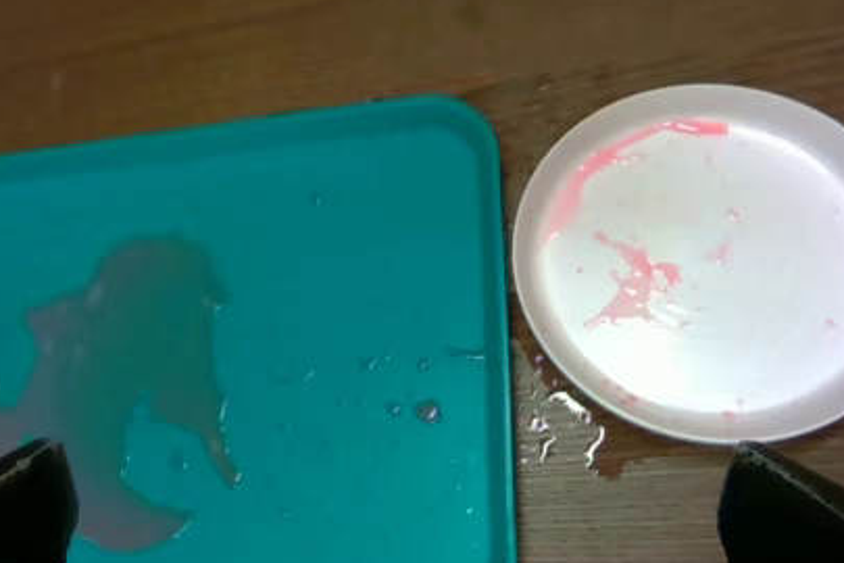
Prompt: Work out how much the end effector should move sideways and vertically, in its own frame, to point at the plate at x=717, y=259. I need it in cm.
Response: right: 16.3, down: 8.5

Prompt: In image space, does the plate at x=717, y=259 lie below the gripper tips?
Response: no

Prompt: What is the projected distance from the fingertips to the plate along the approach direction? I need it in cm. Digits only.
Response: 23.4

